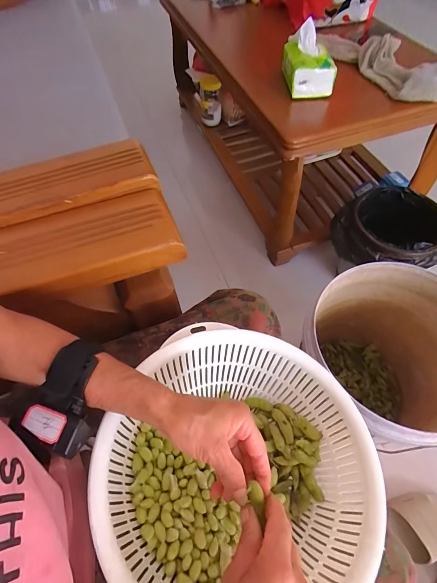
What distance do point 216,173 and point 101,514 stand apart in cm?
120.9

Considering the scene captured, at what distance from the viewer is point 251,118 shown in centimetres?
125.6

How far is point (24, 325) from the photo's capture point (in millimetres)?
287

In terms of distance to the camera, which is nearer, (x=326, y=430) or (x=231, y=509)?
(x=231, y=509)

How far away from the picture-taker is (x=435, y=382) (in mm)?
649

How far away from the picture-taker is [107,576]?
23.8 centimetres

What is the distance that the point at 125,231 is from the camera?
1.291 feet

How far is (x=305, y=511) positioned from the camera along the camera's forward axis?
337mm

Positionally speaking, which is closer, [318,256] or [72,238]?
[72,238]

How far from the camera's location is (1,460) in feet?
0.613

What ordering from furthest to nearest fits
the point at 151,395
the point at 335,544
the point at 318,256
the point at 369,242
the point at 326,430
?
the point at 318,256 > the point at 369,242 > the point at 326,430 > the point at 335,544 > the point at 151,395

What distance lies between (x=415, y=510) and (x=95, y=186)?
2.784 feet

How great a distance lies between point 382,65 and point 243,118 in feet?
1.959

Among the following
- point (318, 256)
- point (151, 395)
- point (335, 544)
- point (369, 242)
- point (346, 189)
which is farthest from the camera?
point (346, 189)

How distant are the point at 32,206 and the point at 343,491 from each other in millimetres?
503

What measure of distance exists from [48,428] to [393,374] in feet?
2.476

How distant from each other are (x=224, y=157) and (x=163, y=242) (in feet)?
3.130

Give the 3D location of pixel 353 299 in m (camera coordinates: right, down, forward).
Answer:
(0.301, 0.018, 0.692)

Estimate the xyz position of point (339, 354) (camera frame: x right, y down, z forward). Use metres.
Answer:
(0.318, 0.166, 0.816)

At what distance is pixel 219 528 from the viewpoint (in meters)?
0.312

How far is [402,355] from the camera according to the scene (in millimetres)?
728

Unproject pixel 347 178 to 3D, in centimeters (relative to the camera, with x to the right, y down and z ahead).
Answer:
(50.1, -44.0, 121.0)

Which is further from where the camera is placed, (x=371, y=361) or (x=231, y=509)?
(x=371, y=361)
